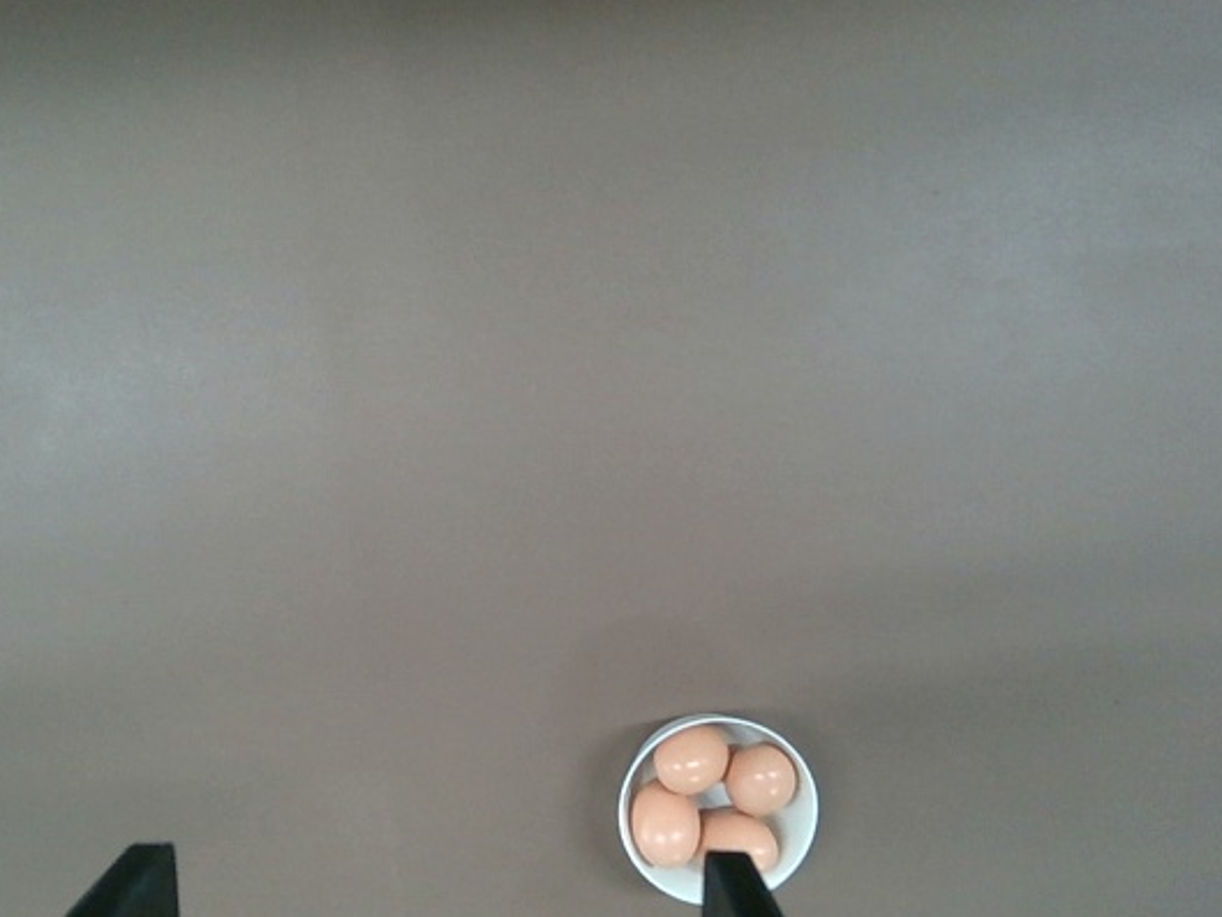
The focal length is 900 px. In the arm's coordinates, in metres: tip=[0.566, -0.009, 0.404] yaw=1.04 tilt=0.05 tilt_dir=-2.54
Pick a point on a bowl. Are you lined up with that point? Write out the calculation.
Bowl: at (795, 823)
Spot straight below the gripper: (513, 577)
Error right in the image ≈ 0.172 m
Error up in the image ≈ -0.146 m
Image right, in the arm's axes = (cos(yaw), sin(yaw)) = (cos(1.04), sin(1.04)) = (0.506, 0.862)
Image up, in the arm's axes = (-sin(yaw), cos(yaw)) = (-0.862, 0.506)
Move = error right × image right + error up × image up = 0.172 × (0.506, 0.862) + (-0.146) × (-0.862, 0.506) = (0.213, 0.074) m
New position = tip + move = (0.566, -0.009) + (0.213, 0.074) = (0.779, 0.065) m
Length of the move = √(0.213² + 0.074²) = 0.225 m
Lined up (within 0.02 m)? 0.225 ≥ 0.02, so no
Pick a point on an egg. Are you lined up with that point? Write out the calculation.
Egg: at (664, 816)
Spot straight below the gripper: (513, 577)
Error right in the image ≈ 0.090 m
Error up in the image ≈ -0.138 m
Image right, in the arm's axes = (cos(yaw), sin(yaw)) = (cos(1.04), sin(1.04)) = (0.506, 0.862)
Image up, in the arm's axes = (-sin(yaw), cos(yaw)) = (-0.862, 0.506)
Move = error right × image right + error up × image up = 0.090 × (0.506, 0.862) + (-0.138) × (-0.862, 0.506) = (0.164, 0.008) m
New position = tip + move = (0.566, -0.009) + (0.164, 0.008) = (0.730, -0.001) m
Length of the move = √(0.164² + 0.008²) = 0.164 m
Lined up (within 0.02 m)? 0.164 ≥ 0.02, so no
